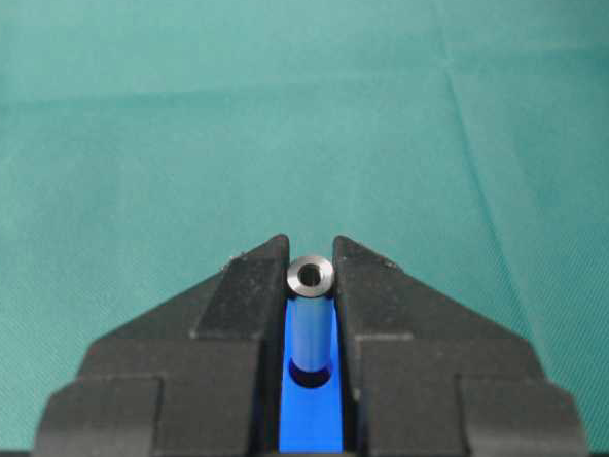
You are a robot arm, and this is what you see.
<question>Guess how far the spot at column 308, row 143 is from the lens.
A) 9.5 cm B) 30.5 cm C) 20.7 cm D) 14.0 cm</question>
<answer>B</answer>
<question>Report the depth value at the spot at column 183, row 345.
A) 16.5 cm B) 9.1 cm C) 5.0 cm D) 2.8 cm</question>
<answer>B</answer>
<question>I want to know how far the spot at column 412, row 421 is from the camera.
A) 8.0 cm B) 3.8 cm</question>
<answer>A</answer>
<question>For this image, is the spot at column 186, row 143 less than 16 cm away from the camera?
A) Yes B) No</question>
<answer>B</answer>
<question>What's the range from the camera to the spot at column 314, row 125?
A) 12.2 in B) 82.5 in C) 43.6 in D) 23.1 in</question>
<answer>A</answer>
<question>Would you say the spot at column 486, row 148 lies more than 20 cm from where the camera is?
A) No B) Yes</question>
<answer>B</answer>
